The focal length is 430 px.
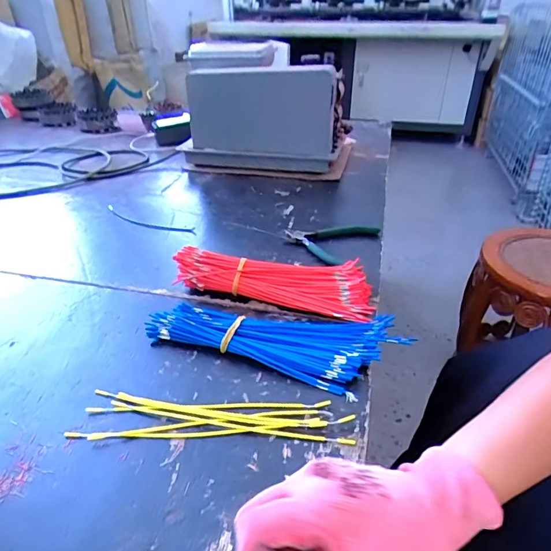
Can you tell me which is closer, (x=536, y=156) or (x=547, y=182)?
(x=547, y=182)

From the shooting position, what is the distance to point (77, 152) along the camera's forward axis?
3.413 feet

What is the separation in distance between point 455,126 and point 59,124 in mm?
1997

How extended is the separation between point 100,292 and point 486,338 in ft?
3.503

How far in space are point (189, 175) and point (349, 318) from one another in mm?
578

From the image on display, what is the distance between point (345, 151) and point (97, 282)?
0.603 metres

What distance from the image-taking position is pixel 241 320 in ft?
1.591

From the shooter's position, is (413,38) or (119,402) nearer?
(119,402)

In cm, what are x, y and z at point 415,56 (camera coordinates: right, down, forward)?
(68.7, -107.3, 212.7)

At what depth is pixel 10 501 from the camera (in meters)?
0.344

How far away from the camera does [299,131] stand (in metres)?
1.140

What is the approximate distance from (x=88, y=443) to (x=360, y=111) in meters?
2.649

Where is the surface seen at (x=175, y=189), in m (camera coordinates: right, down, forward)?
(-0.203, -0.174, 0.880)

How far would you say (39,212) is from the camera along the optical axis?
76.2cm

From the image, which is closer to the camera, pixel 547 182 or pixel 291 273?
pixel 291 273

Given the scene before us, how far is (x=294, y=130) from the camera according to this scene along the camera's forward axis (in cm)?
114.8

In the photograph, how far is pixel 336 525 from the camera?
0.718 feet

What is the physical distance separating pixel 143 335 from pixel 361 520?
341mm

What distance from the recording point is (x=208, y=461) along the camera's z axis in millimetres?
367

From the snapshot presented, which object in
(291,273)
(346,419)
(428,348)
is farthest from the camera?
(428,348)

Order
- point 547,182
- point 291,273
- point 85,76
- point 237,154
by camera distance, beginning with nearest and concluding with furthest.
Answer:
point 291,273, point 237,154, point 547,182, point 85,76

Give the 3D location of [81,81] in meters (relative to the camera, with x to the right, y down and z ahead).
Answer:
(-0.887, -0.887, 1.977)

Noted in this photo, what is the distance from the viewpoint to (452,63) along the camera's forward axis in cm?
200.7
